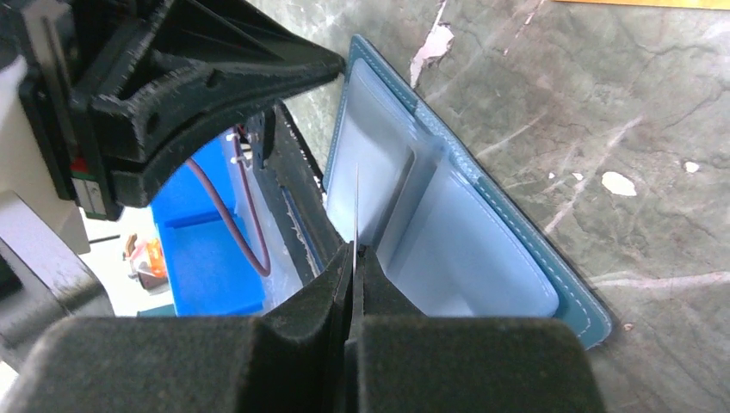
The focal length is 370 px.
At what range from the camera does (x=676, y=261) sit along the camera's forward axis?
8.5 cm

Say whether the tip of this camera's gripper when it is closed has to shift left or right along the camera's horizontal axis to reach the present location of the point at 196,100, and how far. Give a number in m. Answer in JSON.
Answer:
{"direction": "left", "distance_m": 0.059}

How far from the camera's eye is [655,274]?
8.9cm

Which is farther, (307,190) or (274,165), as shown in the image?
(274,165)

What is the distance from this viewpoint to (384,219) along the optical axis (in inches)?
7.23

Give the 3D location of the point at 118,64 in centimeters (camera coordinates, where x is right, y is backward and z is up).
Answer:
(-7.9, -11.5, 4.4)

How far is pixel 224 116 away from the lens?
160mm

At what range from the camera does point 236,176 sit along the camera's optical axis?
522 mm

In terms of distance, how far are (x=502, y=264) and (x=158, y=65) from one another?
13.8 cm

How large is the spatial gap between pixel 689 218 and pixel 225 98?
156mm

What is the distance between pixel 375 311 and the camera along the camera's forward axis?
81 millimetres

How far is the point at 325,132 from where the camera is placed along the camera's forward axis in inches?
9.56

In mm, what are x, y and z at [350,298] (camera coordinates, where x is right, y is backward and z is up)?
(-5, -90, -23)

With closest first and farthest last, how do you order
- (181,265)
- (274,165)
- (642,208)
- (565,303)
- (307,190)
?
1. (642,208)
2. (565,303)
3. (307,190)
4. (274,165)
5. (181,265)

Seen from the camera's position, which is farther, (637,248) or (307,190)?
(307,190)

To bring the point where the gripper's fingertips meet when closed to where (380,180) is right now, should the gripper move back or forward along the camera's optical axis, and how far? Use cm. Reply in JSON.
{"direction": "forward", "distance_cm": 3.2}

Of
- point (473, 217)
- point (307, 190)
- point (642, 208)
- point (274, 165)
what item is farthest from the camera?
point (274, 165)

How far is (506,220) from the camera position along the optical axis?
0.123 metres

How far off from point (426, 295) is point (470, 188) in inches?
2.25

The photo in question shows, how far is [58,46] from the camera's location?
9.8cm

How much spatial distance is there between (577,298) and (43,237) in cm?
14.1

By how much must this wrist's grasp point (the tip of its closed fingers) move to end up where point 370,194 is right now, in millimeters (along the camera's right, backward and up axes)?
(5, -41, 24)

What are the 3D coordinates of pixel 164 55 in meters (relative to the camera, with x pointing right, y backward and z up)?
(-0.074, -0.132, 0.053)

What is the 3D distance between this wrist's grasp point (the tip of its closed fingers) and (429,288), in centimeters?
3.8

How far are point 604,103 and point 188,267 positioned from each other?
0.515 m

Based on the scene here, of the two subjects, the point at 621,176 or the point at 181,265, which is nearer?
the point at 621,176

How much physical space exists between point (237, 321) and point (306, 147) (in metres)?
0.256
